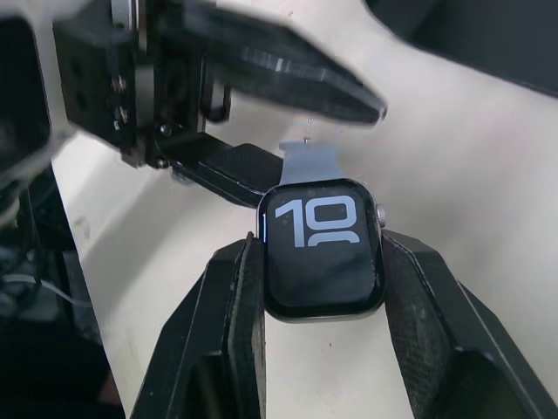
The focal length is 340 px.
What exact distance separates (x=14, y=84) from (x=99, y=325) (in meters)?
0.227

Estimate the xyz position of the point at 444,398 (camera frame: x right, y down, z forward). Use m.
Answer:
(0.030, 0.035, 0.061)

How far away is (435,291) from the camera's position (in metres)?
0.064

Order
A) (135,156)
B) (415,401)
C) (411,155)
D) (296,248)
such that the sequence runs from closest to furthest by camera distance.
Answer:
(415,401) < (296,248) < (135,156) < (411,155)

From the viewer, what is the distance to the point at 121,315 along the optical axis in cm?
25.4

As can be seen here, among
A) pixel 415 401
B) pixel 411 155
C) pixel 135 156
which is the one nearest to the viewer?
pixel 415 401

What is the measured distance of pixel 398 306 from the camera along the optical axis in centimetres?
8.2

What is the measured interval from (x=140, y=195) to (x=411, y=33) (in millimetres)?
235

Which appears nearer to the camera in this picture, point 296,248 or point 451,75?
point 296,248

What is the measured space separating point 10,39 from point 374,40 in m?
0.181

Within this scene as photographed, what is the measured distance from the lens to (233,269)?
0.251 feet

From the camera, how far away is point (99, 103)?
0.109 meters

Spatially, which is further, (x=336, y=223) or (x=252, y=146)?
(x=252, y=146)

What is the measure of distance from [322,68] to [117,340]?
0.810 ft

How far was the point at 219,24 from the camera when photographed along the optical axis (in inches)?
3.77

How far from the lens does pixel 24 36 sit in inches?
3.50

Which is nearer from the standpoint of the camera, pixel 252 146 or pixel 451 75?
pixel 252 146

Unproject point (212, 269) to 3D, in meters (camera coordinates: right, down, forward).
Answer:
(-0.015, 0.014, 0.076)

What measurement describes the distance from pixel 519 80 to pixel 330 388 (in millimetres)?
153

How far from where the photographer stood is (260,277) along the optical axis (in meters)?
0.079

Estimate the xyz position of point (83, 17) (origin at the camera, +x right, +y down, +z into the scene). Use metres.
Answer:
(-0.059, -0.057, 0.101)

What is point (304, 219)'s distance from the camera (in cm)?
9.6

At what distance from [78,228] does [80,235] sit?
0.013 meters
